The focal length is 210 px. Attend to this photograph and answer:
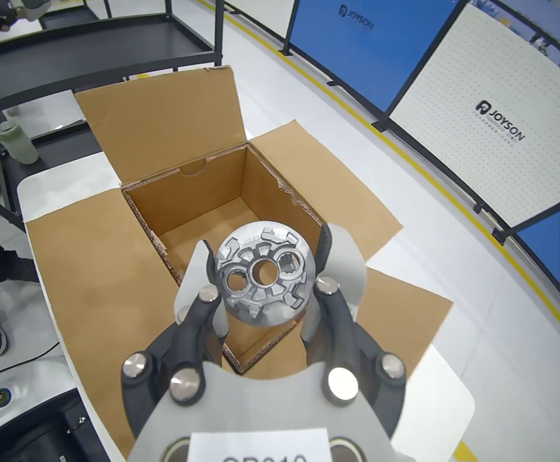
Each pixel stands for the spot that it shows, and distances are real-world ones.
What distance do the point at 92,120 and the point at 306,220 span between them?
0.335 m

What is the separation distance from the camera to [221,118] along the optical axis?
349 mm

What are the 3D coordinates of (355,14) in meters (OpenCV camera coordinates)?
(0.757, -1.962, 1.725)

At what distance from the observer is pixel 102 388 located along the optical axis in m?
0.189

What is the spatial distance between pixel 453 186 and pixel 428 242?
2.686 ft

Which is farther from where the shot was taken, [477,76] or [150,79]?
[477,76]

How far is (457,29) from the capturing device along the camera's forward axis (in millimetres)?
1295

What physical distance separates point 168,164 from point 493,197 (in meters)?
2.425

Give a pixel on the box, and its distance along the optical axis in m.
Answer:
(183, 218), 0.439 m

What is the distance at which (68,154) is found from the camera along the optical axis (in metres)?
0.726

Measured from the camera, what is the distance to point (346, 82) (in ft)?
7.005

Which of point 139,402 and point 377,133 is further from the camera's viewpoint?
point 377,133

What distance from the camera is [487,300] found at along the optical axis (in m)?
1.347

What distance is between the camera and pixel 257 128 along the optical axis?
64.55 inches

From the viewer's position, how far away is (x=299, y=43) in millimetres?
2301

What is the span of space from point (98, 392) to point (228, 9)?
12.673ft

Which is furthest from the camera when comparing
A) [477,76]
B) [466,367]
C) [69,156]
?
[477,76]

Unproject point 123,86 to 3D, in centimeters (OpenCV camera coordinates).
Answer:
(-19.3, -18.9, 26.0)
